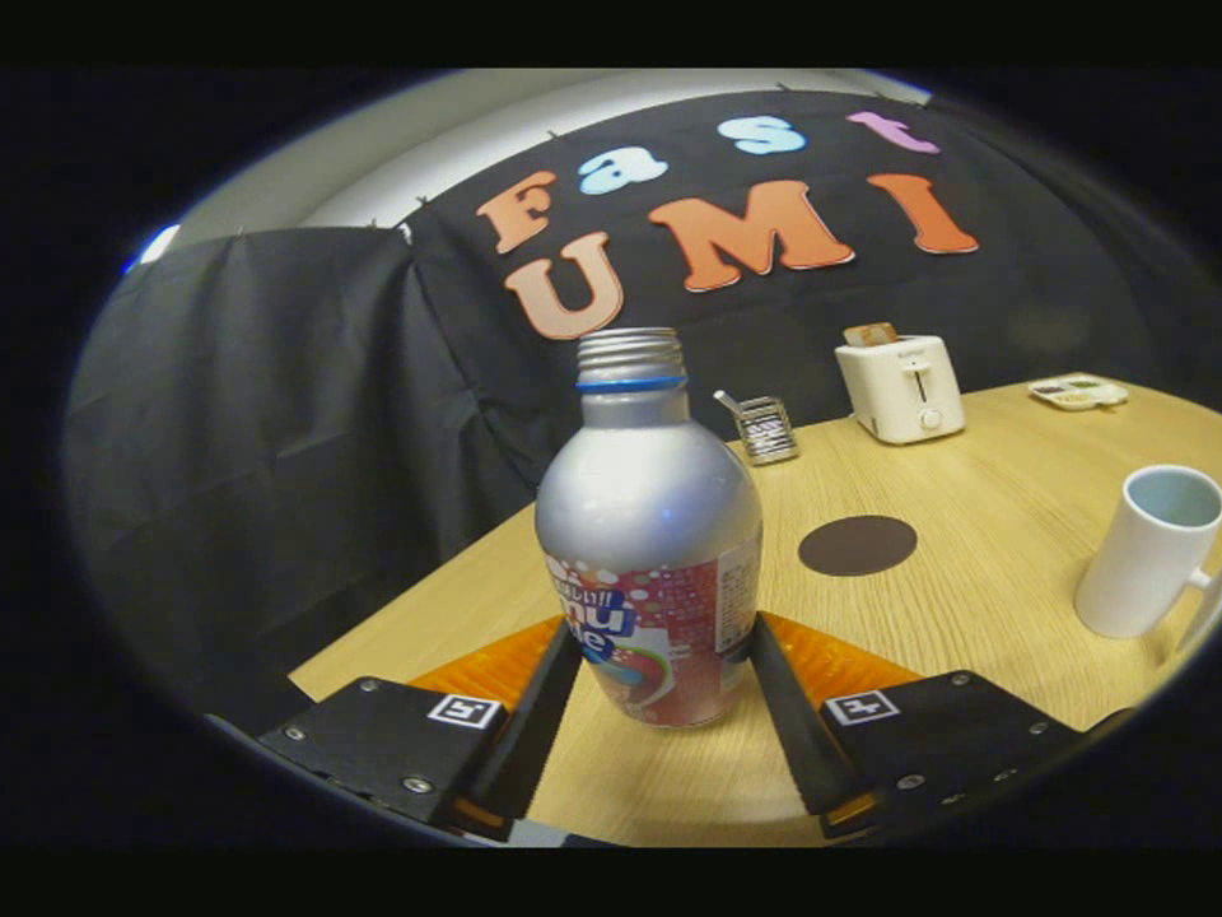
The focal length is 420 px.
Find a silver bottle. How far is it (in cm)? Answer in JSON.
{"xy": [648, 510], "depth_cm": 9.9}
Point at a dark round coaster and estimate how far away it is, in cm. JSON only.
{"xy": [859, 545], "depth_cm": 29.3}
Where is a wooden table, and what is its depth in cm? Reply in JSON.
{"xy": [973, 611], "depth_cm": 17.5}
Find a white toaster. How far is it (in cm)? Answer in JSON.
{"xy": [903, 387], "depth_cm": 43.6}
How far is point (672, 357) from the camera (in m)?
0.11
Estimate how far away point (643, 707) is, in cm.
12.8
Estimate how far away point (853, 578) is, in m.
0.26
